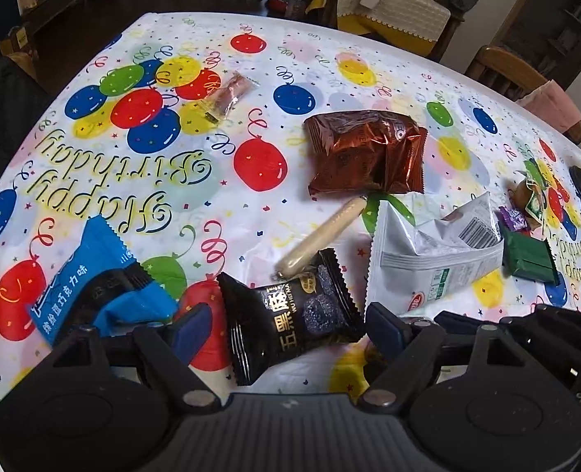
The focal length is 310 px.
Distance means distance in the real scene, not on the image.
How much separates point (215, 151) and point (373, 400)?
7.74 inches

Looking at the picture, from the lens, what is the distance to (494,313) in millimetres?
200

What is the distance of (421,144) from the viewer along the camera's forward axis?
0.690ft

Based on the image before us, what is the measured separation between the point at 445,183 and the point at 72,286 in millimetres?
287

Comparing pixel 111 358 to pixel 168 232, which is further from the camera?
pixel 168 232

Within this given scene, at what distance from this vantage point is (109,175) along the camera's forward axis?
0.614ft

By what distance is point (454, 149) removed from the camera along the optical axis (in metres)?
0.284

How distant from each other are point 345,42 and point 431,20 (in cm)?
161.2

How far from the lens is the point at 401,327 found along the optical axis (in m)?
0.105

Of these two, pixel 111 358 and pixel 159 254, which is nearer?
pixel 111 358

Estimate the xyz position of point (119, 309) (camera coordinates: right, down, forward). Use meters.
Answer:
(-0.076, 0.033, 0.119)

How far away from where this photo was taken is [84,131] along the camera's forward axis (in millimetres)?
200

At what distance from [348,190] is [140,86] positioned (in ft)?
0.681

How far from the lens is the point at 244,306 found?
0.143 metres

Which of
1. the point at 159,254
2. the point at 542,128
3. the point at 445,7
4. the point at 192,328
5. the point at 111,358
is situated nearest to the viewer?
the point at 111,358

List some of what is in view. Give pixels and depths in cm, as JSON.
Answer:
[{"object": "black snack packet", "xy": [293, 318], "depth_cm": 14.2}, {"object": "blue packet", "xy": [100, 273], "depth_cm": 12.0}, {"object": "tan sausage stick", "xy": [322, 240], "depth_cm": 19.2}, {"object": "balloon-print tablecloth", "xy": [252, 63], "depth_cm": 27.8}]

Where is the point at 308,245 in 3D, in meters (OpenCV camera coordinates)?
(0.011, 0.006, 0.188)

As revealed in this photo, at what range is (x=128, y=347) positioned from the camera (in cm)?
8.3
